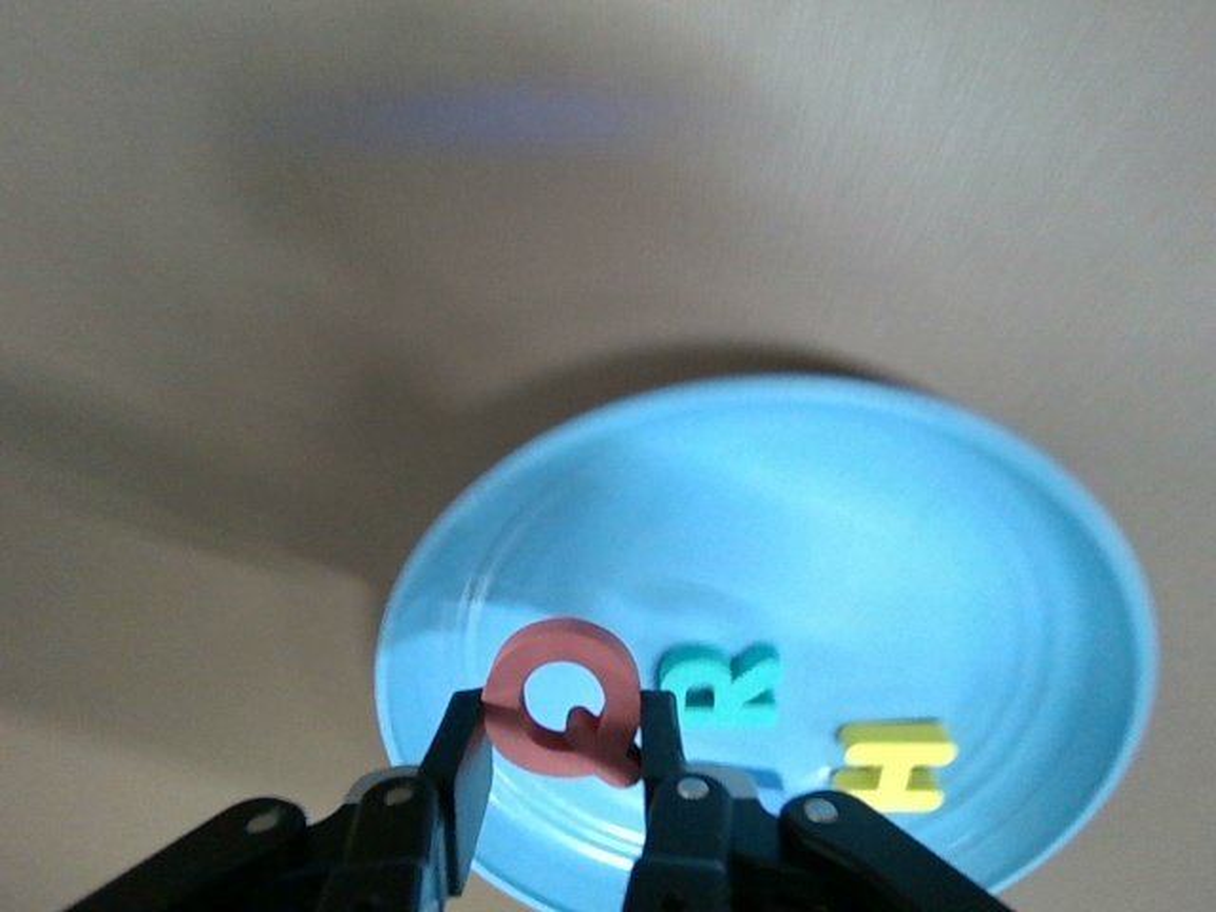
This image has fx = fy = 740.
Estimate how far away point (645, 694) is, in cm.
15.2
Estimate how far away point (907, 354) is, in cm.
17.1
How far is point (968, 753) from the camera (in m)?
0.218
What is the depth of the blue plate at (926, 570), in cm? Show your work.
True size ~ 17.7 cm
Edges: (431, 528), (1152, 683)
Size in pixels = sqrt((1152 - 431)**2 + (683 - 528)**2) = 737 px
Distance from the camera = focal length * true size / size in pixels = 740 * 17.7 / 737 = 17.8 cm
